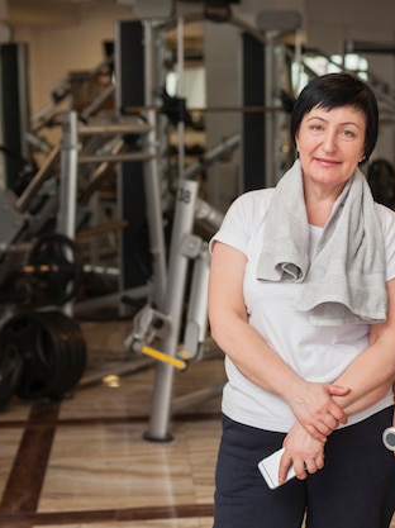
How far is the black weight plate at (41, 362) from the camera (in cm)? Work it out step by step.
Endpoints: (46, 312), (43, 397)
Physical size ≈ 36.3 cm
Size in the image = √((46 − 43)² + (397 − 312)²) = 85 px
Focal length ≈ 1060 px
Distance = focal length × physical size ÷ size in the image = 1060 × 36.3 ÷ 85 = 452.7 cm
